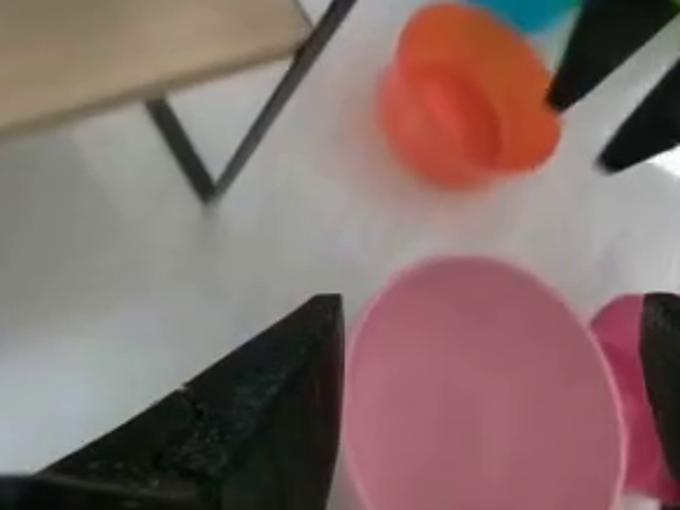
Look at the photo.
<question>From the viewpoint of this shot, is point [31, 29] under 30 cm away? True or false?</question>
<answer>True</answer>
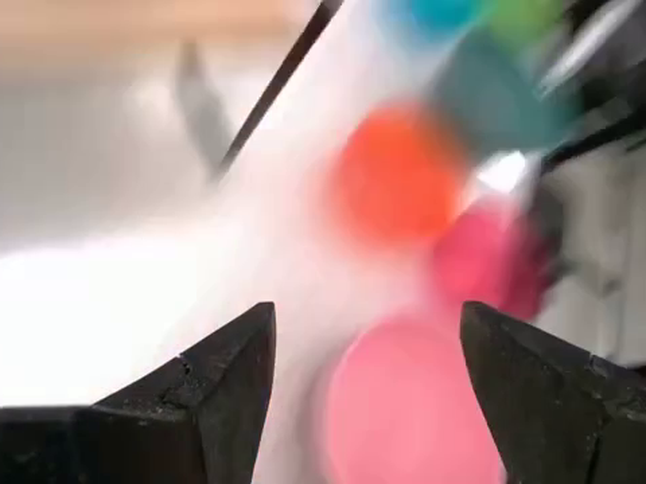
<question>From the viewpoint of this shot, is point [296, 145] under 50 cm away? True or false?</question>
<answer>True</answer>
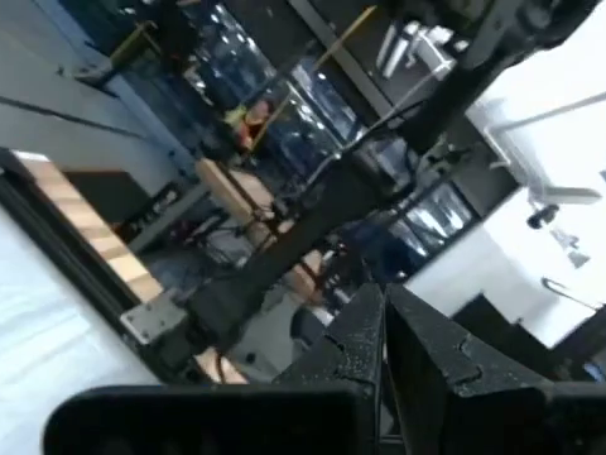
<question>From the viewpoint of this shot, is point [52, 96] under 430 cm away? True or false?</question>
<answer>True</answer>
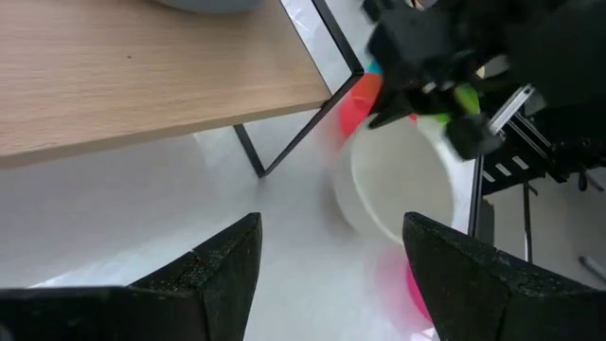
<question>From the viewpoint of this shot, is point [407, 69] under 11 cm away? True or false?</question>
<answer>False</answer>
